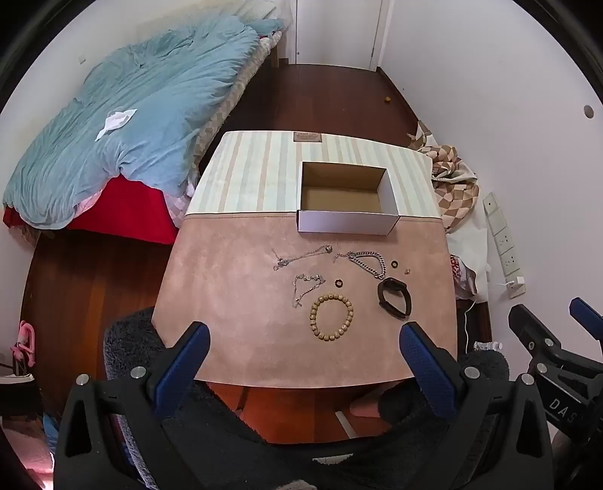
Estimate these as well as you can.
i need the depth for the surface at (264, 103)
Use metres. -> Somewhere near 1.417 m.
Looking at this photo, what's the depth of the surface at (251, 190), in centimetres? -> The surface at (251, 190) sits about 48.0 cm away.
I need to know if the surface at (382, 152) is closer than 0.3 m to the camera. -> nope
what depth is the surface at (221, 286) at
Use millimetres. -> Around 389 mm.
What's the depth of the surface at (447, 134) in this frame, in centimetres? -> Approximately 98.1 cm.
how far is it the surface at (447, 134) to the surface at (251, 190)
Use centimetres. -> My estimate is 118.5 cm.
